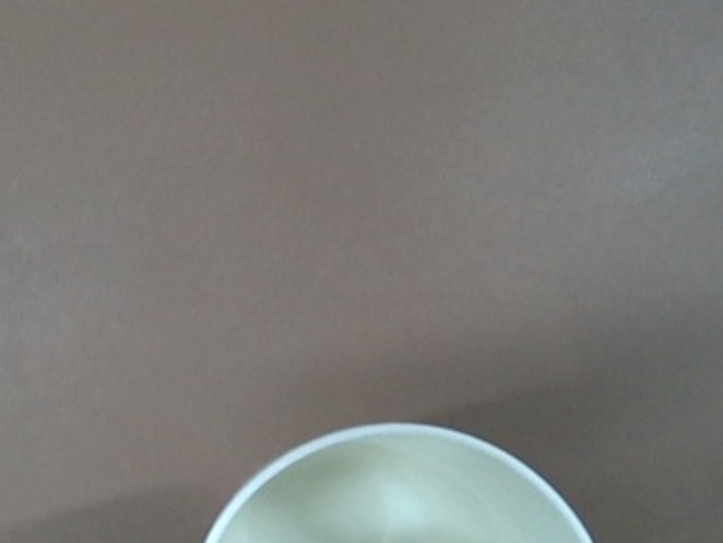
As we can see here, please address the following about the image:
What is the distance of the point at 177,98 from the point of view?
0.30 meters

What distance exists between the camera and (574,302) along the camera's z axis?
0.31 m

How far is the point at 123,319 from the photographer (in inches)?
11.31

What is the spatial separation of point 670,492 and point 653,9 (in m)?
0.18

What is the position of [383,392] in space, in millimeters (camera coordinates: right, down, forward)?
(7, 45, 299)

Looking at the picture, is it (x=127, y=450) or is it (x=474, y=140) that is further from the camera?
(x=474, y=140)

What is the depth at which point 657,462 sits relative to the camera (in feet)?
1.02

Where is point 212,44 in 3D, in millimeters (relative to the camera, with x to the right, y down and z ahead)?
(-56, -84, 302)

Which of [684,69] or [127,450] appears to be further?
[684,69]

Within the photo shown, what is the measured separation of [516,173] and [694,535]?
0.15 meters

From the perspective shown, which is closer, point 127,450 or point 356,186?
point 127,450

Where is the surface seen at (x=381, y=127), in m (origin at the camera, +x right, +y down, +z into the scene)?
(0.006, -0.053, 0.308)

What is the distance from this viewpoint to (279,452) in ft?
0.95

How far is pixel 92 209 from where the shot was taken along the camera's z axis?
0.950ft

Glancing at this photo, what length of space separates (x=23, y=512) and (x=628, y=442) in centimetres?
22.5

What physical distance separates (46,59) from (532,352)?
21.1cm

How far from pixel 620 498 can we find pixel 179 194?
198 millimetres

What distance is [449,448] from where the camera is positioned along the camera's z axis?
0.17 meters

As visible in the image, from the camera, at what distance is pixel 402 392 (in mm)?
300

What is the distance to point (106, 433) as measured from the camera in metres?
0.28

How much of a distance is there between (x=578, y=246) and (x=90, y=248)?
18.1cm
